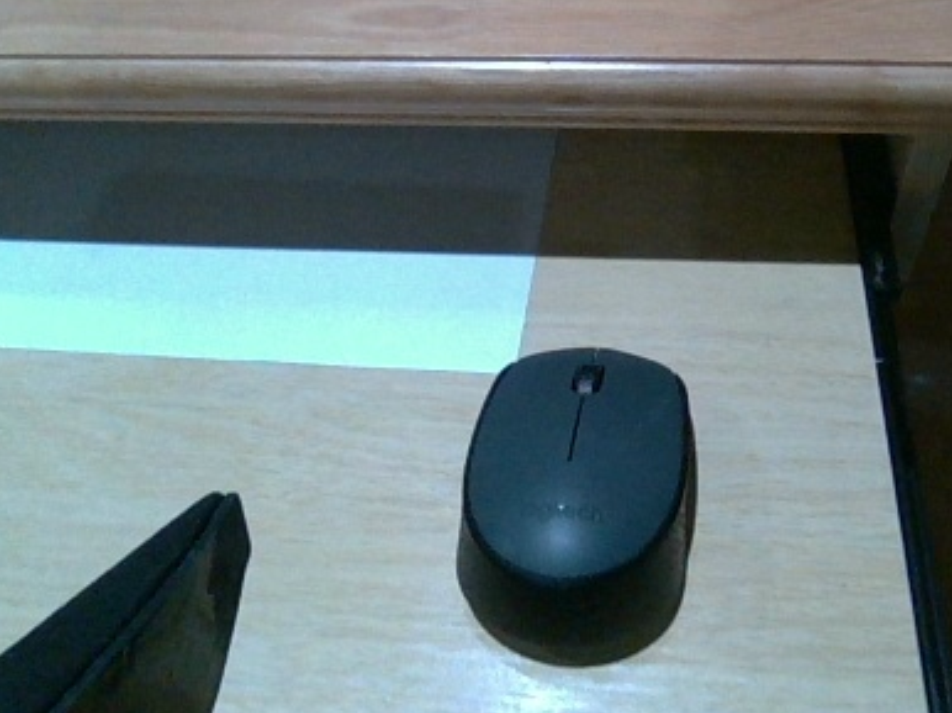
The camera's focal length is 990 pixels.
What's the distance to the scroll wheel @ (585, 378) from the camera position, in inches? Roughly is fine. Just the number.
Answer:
11
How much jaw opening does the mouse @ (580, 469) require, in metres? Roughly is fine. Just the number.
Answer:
0.06
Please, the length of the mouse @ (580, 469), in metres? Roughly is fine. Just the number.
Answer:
0.09
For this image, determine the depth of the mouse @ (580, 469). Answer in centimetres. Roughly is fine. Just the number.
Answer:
26
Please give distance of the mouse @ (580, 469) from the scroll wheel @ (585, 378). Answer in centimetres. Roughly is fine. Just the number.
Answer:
3
